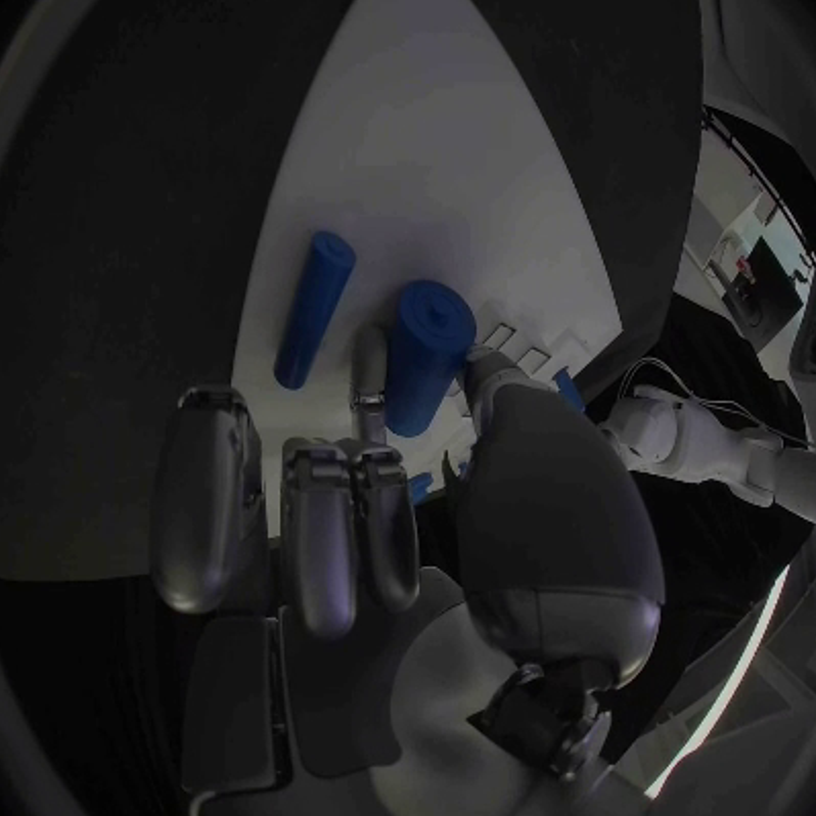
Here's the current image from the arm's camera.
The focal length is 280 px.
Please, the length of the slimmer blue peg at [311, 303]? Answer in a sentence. It's about 49 millimeters long.
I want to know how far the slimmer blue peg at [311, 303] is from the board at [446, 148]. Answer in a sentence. I'd say 57 millimeters.
